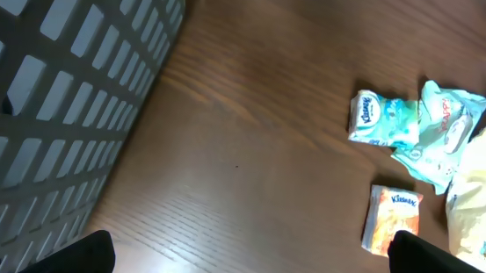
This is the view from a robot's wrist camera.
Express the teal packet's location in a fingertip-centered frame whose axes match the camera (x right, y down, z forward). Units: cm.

[21.4, -5.2, 21.4]

